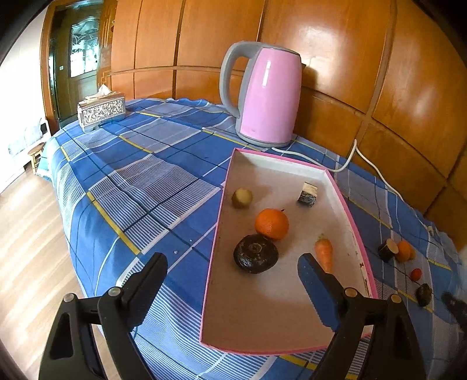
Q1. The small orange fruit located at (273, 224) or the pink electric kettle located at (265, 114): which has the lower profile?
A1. small orange fruit

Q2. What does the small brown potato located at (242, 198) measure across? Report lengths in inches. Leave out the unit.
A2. 1.1

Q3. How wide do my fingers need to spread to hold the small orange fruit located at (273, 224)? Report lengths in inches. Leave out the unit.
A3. 1.5

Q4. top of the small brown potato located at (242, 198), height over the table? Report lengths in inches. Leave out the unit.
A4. 1.0

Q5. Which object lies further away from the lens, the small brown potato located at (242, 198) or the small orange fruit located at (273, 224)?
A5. small brown potato

